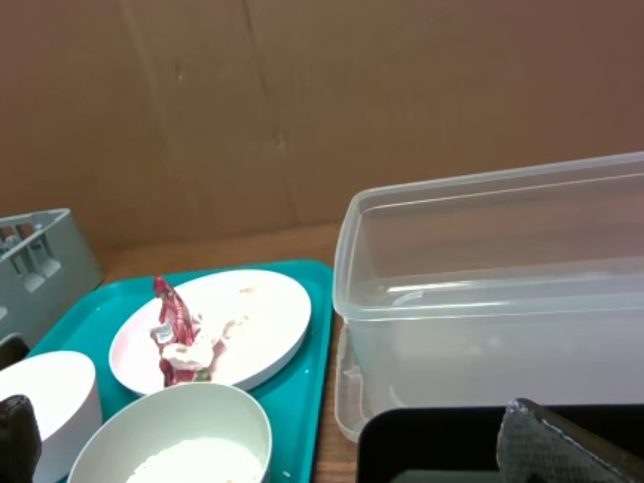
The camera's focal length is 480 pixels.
Which side of the white bowl at [192, 410] would you tap to send it toward the middle of the picture, left or right?
=> Left.
Which direction, left or right, would a camera pan that heads toward the white bowl at [192, 410]?
=> Left.
